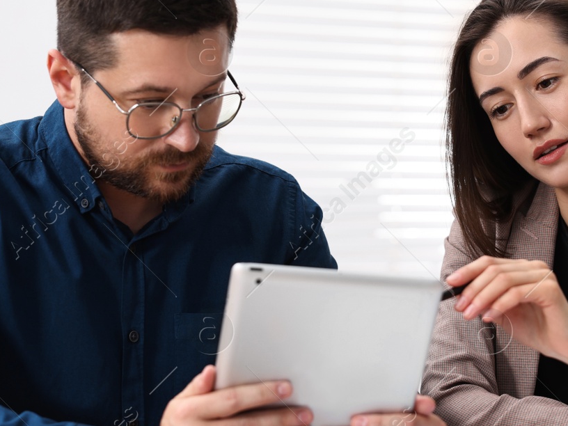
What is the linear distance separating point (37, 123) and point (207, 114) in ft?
1.15

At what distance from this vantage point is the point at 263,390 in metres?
1.02

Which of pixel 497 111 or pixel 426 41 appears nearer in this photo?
pixel 497 111

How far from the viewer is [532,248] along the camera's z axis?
1681mm

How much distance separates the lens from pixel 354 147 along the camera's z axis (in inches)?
123

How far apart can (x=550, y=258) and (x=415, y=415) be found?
66 centimetres

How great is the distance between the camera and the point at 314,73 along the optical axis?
3.09m

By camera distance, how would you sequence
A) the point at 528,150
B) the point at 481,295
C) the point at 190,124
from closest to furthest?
the point at 481,295, the point at 190,124, the point at 528,150

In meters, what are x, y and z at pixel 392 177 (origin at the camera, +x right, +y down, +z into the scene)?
(0.38, -0.12, 3.18)

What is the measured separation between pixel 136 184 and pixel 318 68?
5.79 feet

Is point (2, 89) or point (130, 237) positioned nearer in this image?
point (130, 237)

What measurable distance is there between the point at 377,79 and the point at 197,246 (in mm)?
1744

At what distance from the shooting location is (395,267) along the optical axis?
3141 millimetres

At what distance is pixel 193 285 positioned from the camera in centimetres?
154

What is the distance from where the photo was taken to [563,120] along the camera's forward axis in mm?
1560

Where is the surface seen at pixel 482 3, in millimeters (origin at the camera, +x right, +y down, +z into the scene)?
(378, -402, 1710)

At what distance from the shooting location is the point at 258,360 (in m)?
1.01

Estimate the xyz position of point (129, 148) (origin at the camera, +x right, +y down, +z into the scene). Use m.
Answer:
(-0.23, -0.10, 1.38)

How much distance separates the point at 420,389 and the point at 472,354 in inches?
4.3

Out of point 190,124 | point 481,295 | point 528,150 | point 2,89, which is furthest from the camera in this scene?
point 2,89

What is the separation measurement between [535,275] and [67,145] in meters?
0.78

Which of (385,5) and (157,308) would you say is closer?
(157,308)

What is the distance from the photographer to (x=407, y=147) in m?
3.19
